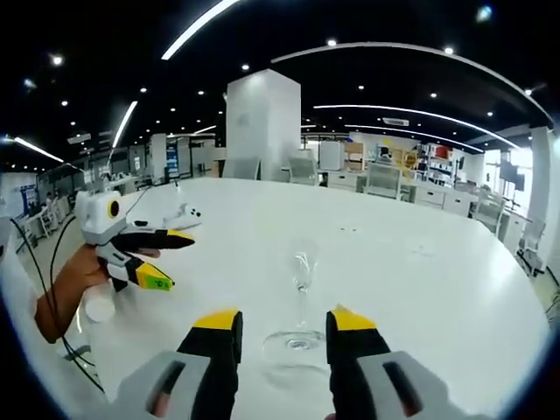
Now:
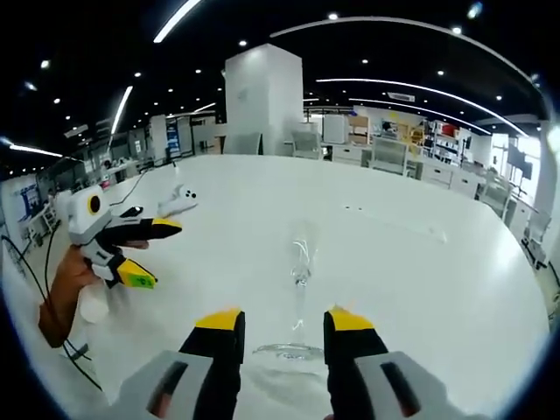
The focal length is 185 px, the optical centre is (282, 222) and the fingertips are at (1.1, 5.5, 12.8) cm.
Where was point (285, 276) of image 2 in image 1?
[286, 286]
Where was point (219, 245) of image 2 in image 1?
[224, 259]
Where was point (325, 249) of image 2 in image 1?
[323, 264]
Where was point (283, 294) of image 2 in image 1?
[284, 302]
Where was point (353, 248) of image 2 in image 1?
[349, 262]
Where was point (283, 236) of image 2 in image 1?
[283, 253]
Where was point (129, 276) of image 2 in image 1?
[146, 278]
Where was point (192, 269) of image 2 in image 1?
[201, 279]
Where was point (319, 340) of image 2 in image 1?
[322, 339]
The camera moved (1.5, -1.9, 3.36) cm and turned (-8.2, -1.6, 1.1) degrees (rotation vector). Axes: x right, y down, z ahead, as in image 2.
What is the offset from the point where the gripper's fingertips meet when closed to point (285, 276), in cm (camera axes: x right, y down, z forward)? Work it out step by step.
In image 1: (286, 286)
Lens distortion: too large to triangulate
Depth by eye ≈ 26.9 cm
Right of the camera ≈ 0.5 cm
Down from the camera ≈ 8.0 cm
Offset = (right, down, depth) − fingertips = (0.5, 8.0, 26.9) − (1.1, 5.5, 12.8) = (-0.6, 2.5, 14.1) cm
Is that point where the fingertips would close? no
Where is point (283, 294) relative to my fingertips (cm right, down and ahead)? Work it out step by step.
In image 1: (284, 302)
Lens distortion: too large to triangulate
Depth by eye ≈ 23.7 cm
Right of the camera ≈ 0.2 cm
Down from the camera ≈ 9.7 cm
Offset = (right, down, depth) − fingertips = (0.2, 9.7, 23.7) − (1.1, 5.5, 12.8) = (-0.9, 4.2, 10.9) cm
Is that point where the fingertips would close? no
